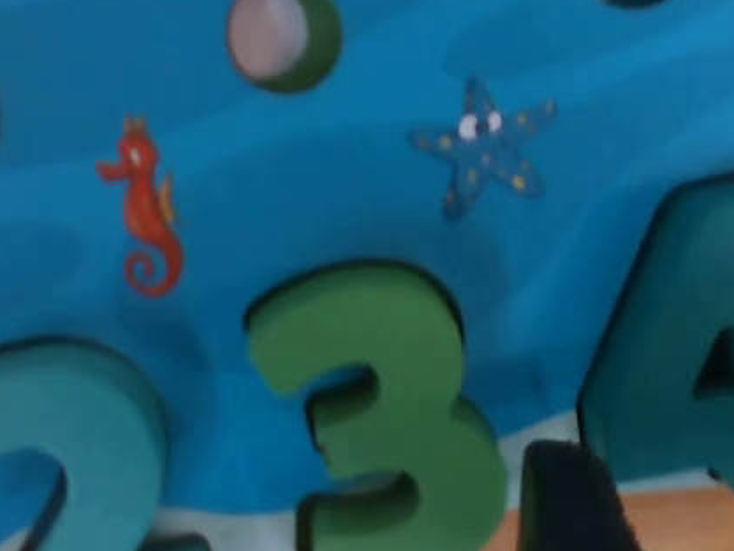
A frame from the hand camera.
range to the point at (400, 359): 12 cm
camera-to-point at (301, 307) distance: 11 cm
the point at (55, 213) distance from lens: 11 cm
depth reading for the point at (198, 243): 12 cm
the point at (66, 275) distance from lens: 12 cm
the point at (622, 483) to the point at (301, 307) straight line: 4 cm
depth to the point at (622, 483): 12 cm
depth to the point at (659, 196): 12 cm
